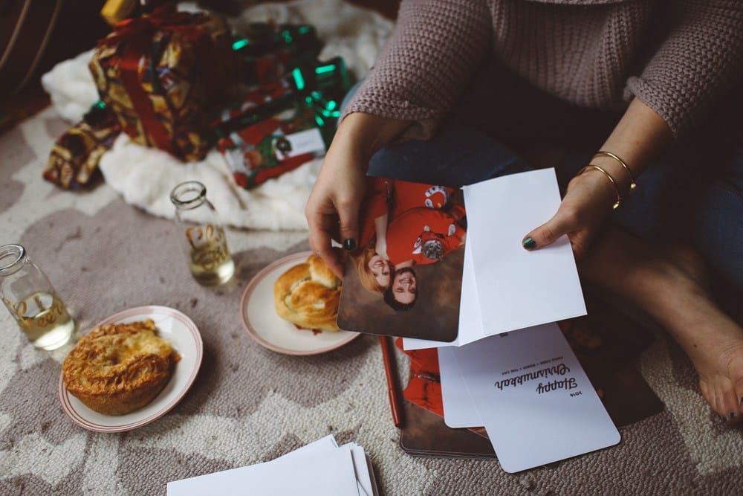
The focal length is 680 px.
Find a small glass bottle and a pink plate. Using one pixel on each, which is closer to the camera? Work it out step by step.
Small glass bottle: at (202, 235), depth ≈ 85.1 cm
Pink plate: at (167, 395), depth ≈ 72.5 cm
Comparison: 72.5 < 85.1
Closer: pink plate
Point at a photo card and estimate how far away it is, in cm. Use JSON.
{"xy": [406, 262], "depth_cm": 67.9}
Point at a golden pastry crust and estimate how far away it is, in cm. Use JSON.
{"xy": [119, 366], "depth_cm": 70.1}
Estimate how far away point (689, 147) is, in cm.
76.7
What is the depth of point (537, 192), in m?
0.674
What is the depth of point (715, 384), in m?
0.683
